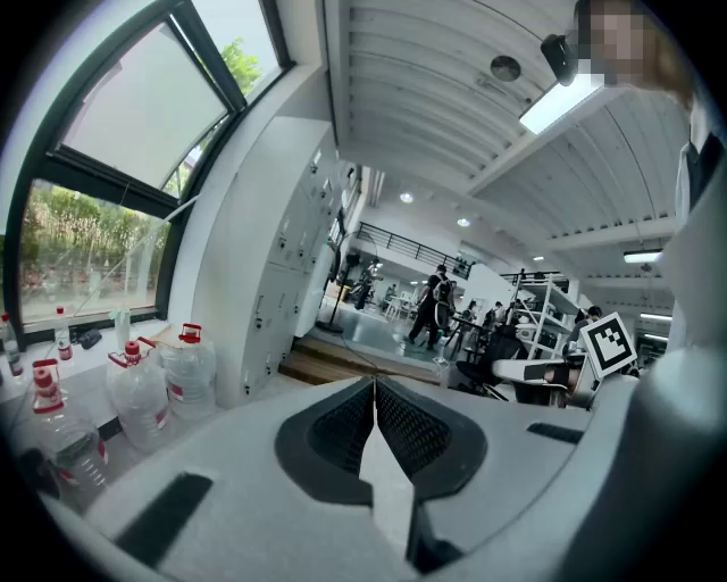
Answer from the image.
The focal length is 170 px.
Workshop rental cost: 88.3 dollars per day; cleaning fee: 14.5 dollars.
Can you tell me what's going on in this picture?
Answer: A fisheye view over a gripper's black jaws shows a bright indoor workspace with a window, white lockers, large plastic bottles and several people in the background.
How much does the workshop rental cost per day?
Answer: 88.3 dollars
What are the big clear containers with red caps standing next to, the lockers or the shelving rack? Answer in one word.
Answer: Lockers
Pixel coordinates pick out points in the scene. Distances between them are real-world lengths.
What's the length of the vector from pixel (509, 168) to pixel (274, 372)? No need to be exact. Answer in a sentence.
Answer: Taking depth into account, pixel (509, 168) and pixel (274, 372) are 3.2 metres apart.
Which one is more distant from the lens: pixel (509, 168) or pixel (508, 318)? Answer in a sentence.
Answer: Between pixel (509, 168) and pixel (508, 318), the object deeper in the scene is pixel (508, 318).
how far away is the lockers at pixel (285, 285) from the camera in this shot
No need to be exact. Answer in a sentence.
Answer: Judging by eye, the lockers at pixel (285, 285) are 1.1 metres from the camera.
Distance of pixel (337, 337) relative to the lockers at pixel (285, 285)? No need to be exact. Answer in a sentence.
Answer: The segment joining the lockers at pixel (285, 285) and pixel (337, 337) has a length of 1.2 metres.
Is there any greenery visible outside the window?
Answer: Yes, there are green plants.
